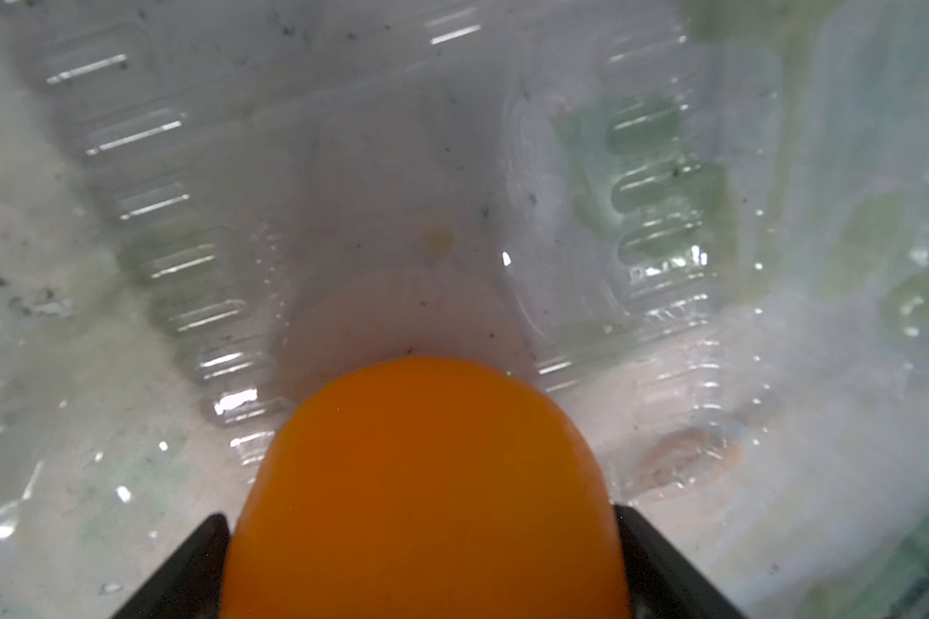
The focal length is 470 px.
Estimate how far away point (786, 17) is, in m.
0.09
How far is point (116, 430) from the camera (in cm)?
11.0
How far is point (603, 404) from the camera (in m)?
0.12
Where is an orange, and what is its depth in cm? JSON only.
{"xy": [424, 541], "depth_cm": 7.0}
